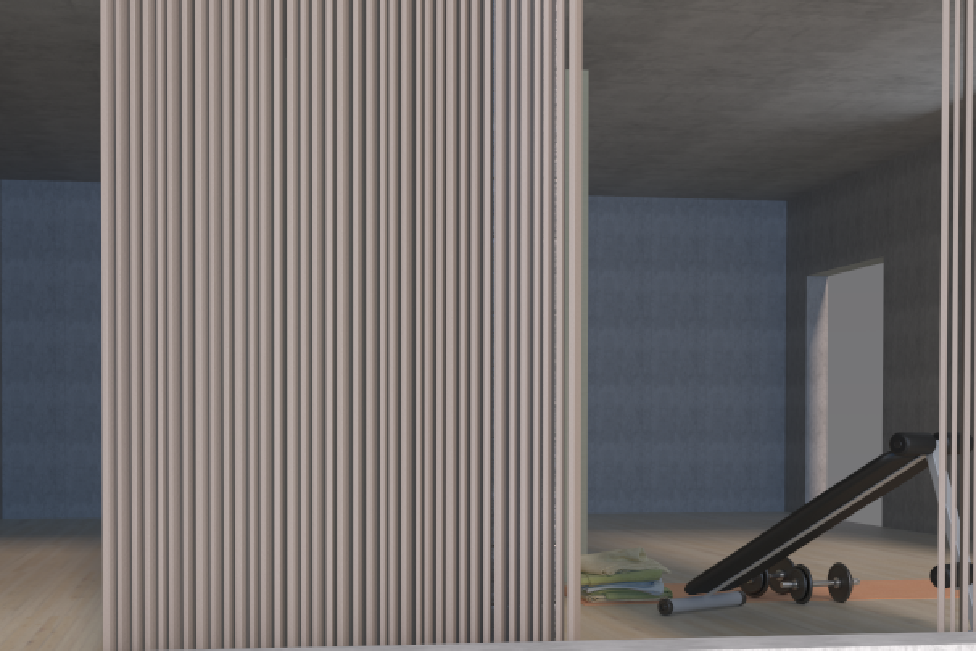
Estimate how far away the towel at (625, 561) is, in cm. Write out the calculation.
Opposite edges: (581, 564), (664, 566)
Actual size ≈ 37.0 cm
Size in pixels = √((664 − 581)² + (566 − 564)²) = 83 px
Focal length ≈ 1430 px
Depth = focal length × actual size / size in pixels = 1430 × 37.0 / 83 = 637.5 cm
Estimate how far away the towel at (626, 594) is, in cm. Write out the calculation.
Opposite edges: (581, 594), (670, 592)
Actual size ≈ 39.5 cm
Size in pixels = √((670 − 581)² + (594 − 592)²) = 89 px
Depth = focal length × actual size / size in pixels = 1430 × 39.5 / 89 = 634.7 cm
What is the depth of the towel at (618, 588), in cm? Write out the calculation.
Opposite edges: (582, 588), (664, 588)
Actual size ≈ 36.6 cm
Size in pixels = 664 − 582 = 82 px
Depth = focal length × actual size / size in pixels = 1430 × 36.6 / 82 = 638.3 cm
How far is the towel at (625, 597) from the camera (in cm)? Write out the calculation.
Opposite edges: (582, 596), (669, 595)
Actual size ≈ 39.2 cm
Size in pixels = √((669 − 582)² + (596 − 595)²) = 87 px
Depth = focal length × actual size / size in pixels = 1430 × 39.2 / 87 = 644.3 cm
